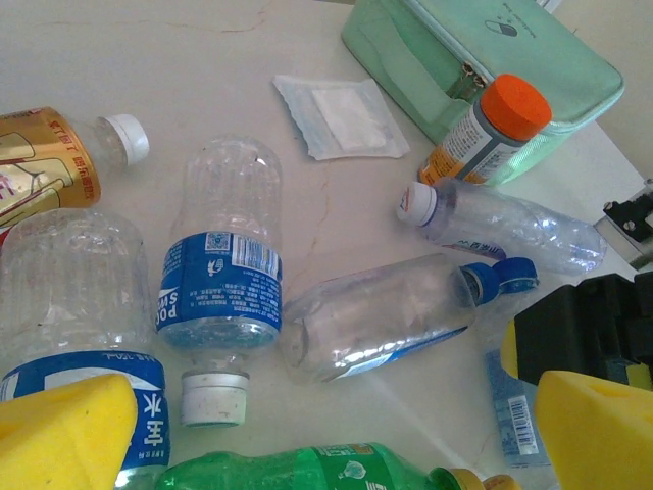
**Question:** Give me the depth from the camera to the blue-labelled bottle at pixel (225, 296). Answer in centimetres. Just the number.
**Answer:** 18.7

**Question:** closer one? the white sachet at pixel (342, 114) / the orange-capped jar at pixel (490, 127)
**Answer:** orange-capped jar

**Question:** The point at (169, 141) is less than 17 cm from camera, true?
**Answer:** No

